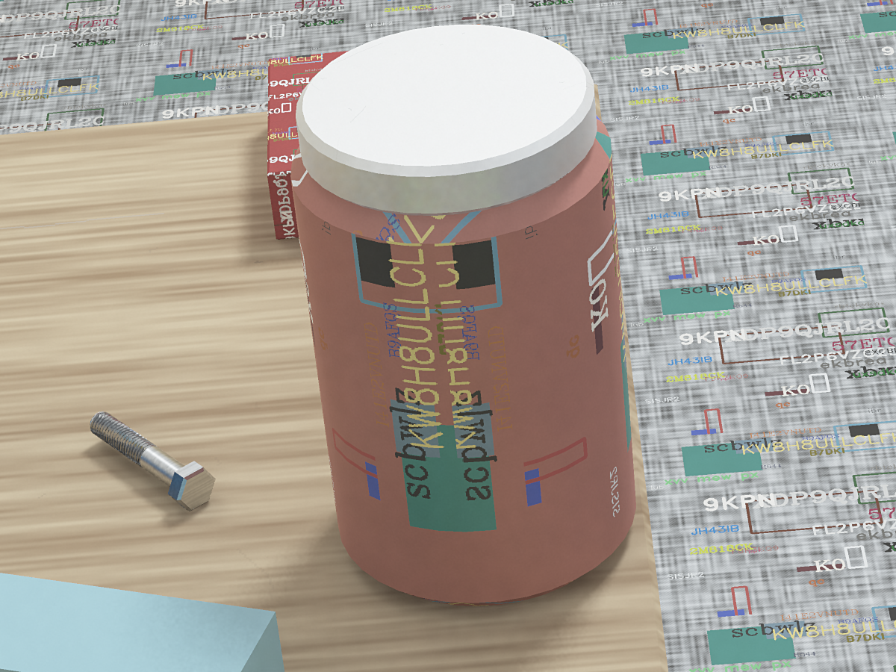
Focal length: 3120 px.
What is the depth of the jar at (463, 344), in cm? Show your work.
True span ≈ 16.0 cm
Edge pixels: (441, 26), (481, 605)
Apparent span = √((481 − 441)² + (605 − 26)²) = 580 px
Depth = focal length × true span ÷ apparent span = 3120 × 16.0 ÷ 580 = 86.1 cm
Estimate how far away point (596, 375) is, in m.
0.845
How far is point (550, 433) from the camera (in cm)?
84.2
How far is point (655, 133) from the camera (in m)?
2.873
